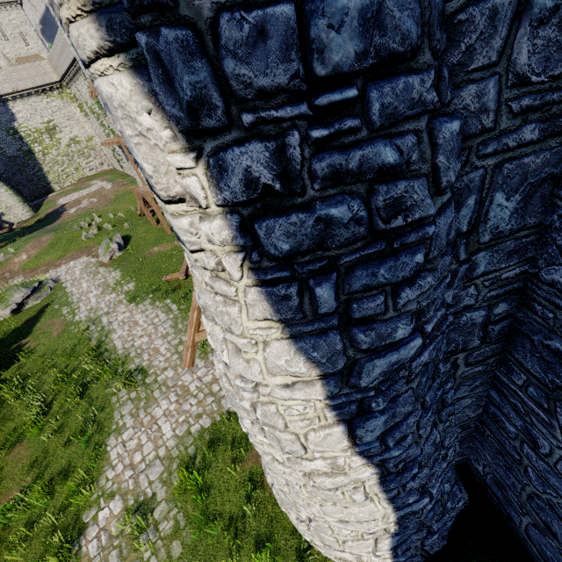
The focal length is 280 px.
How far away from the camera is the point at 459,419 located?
15.7 ft

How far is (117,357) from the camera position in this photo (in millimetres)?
11742

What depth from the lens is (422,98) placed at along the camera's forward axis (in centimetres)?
168

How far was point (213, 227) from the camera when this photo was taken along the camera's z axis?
192cm

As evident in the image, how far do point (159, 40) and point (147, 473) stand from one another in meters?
9.50

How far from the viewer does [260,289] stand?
211 cm

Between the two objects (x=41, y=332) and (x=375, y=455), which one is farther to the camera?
(x=41, y=332)

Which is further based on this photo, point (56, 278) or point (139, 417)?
point (56, 278)

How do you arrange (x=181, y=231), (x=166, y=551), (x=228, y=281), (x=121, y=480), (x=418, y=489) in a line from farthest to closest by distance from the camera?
1. (x=121, y=480)
2. (x=166, y=551)
3. (x=418, y=489)
4. (x=228, y=281)
5. (x=181, y=231)

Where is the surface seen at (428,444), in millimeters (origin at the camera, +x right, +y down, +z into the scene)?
(2057, 2277, 3906)

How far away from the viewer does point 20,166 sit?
42312 mm

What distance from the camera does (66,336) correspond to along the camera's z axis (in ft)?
45.8

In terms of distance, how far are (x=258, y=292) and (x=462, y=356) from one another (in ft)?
10.3

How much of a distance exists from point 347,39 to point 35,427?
13932 millimetres

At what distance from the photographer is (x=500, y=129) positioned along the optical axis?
2078 millimetres

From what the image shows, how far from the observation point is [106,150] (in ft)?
156

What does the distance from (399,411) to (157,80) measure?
11.6ft

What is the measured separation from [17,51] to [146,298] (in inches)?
3366

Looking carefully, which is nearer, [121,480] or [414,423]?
[414,423]

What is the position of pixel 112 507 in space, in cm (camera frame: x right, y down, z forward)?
(-432, 583, 721)

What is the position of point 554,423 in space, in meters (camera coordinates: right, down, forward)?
(3.29, 1.72, 3.38)

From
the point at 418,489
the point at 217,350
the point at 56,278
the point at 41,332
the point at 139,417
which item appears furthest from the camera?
the point at 56,278

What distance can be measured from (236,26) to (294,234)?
1.06 m
